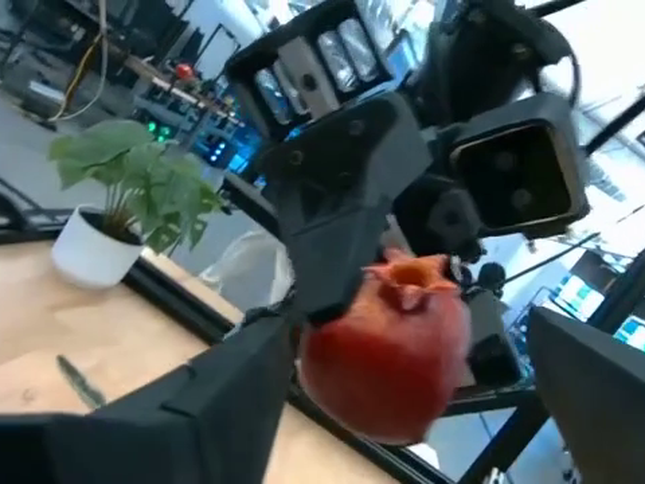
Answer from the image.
Tell me the distance from the camera to the spot at pixel x=128, y=39. In mm, please.
4405
Depth reading at the spot at pixel x=219, y=328? In mm, please.
701
how far away is the spot at pixel x=7, y=67 from the spot at pixel x=219, y=328
In mm, please.
4514
Identify whichever of the spot at pixel x=411, y=133 and the spot at pixel x=7, y=67 lies farther from the camera.
spot at pixel x=7, y=67
Distance of the spot at pixel x=399, y=184 from the lens? In mm, please.
145
How do the spot at pixel x=304, y=191 and the spot at pixel x=45, y=199 compare, which is closer to the camera?
spot at pixel x=304, y=191
What's the straight distance from the spot at pixel x=304, y=191 over to the spot at pixel x=45, y=199? In mm, please.
3161
